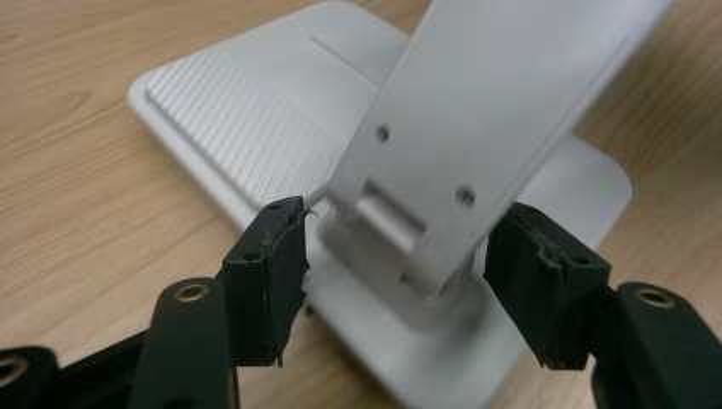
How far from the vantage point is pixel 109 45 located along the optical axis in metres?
0.19

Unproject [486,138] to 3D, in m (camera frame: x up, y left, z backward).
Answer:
(0.014, -0.027, -0.079)

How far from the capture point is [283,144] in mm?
135

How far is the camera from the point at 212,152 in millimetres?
131

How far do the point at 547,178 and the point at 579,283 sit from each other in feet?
0.29

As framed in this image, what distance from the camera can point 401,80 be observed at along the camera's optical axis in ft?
0.25

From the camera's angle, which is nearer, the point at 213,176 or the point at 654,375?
the point at 654,375

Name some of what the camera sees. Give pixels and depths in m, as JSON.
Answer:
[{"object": "hinge", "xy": [401, 247], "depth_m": 0.080}]

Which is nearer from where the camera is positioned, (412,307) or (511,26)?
(511,26)

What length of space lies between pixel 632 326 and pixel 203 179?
0.13 m

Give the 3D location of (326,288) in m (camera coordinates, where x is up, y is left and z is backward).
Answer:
(-0.024, 0.010, -0.106)

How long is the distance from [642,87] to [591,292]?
17.7 centimetres

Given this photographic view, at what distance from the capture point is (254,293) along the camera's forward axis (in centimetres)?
6.8

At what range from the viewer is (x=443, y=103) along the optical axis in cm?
7.7

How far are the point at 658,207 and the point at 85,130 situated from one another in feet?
0.79

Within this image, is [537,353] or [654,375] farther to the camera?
[537,353]

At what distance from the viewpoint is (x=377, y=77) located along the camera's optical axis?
0.513 feet

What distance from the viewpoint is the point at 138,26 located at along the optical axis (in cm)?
19.8
